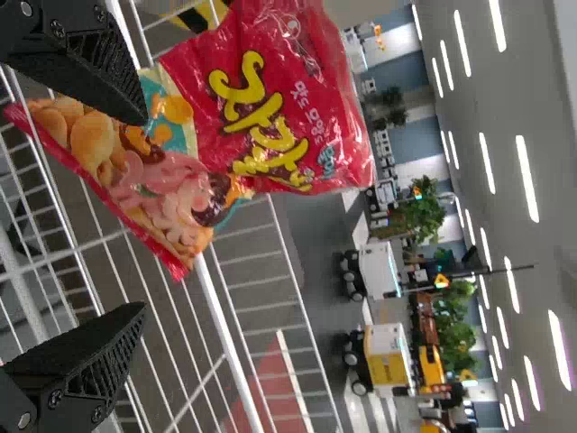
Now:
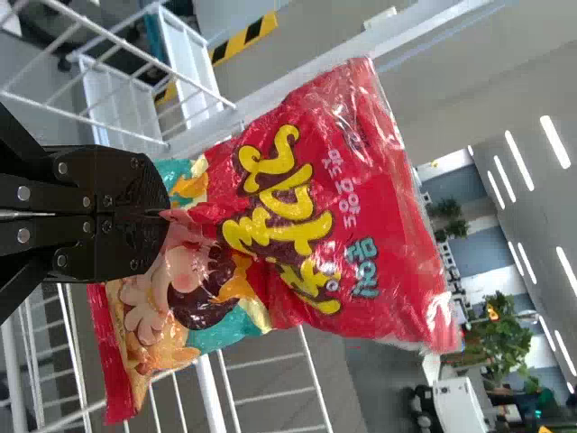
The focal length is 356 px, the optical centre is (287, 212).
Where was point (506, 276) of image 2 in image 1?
[434, 164]
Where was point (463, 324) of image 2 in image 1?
[391, 203]
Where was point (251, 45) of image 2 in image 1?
out of view
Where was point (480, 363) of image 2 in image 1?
[402, 234]
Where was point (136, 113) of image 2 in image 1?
out of view
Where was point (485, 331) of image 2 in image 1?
[409, 209]
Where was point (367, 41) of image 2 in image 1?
out of view
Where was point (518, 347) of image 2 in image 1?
[434, 221]
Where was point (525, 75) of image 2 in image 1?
out of view
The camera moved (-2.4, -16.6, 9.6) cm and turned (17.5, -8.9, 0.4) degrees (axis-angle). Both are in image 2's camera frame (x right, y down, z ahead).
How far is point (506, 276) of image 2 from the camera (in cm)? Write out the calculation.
In image 1: (434, 164)
Lens distortion: small
With the camera's turn undone = (434, 164) rotated by (-17.5, 8.9, -0.4) degrees = (505, 273)
Disparity in y = 273 - 276 = -3 px, too small to triangulate
Depth ≈ 1080.6 cm
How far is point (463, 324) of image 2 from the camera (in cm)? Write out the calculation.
In image 1: (391, 203)
Lens distortion: small
With the camera's turn undone = (391, 203) rotated by (-17.5, 8.9, -0.4) degrees = (461, 317)
Disparity in y = 317 - 324 = -7 px, too small to triangulate
Depth ≈ 788.5 cm
